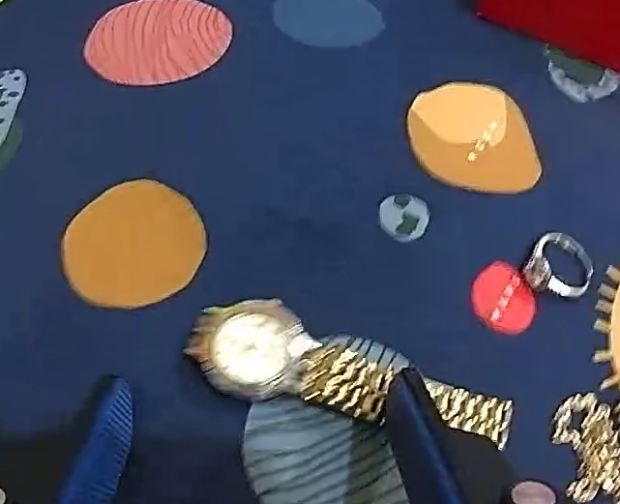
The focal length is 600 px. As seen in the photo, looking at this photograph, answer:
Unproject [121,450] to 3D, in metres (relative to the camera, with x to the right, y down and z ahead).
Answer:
(-0.036, 0.039, 0.106)

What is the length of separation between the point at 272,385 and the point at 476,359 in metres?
0.051

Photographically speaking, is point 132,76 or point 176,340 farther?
point 132,76

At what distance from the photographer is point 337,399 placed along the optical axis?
0.127 m

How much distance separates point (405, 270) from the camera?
0.495ft

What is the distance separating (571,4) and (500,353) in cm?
14.0

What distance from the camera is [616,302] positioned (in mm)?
157

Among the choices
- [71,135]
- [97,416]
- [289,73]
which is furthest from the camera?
[289,73]

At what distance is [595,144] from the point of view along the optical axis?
0.190 m

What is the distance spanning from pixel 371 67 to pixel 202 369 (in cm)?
11.7

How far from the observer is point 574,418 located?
13.6 centimetres

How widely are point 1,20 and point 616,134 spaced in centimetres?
22.8

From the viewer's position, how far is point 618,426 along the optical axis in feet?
0.448

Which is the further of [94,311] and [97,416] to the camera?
[94,311]

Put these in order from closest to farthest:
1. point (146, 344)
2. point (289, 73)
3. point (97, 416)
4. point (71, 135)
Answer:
1. point (97, 416)
2. point (146, 344)
3. point (71, 135)
4. point (289, 73)

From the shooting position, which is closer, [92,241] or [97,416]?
[97,416]

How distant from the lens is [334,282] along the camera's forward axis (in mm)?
145

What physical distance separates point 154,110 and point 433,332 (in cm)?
10.0

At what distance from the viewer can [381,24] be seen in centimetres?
20.6

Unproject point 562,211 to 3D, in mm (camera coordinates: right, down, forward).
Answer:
(78, -12, 171)

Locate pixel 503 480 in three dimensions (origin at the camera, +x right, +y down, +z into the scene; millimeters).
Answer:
(30, 35, 84)

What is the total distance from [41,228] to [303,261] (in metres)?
0.067

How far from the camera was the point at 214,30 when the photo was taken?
7.48 inches
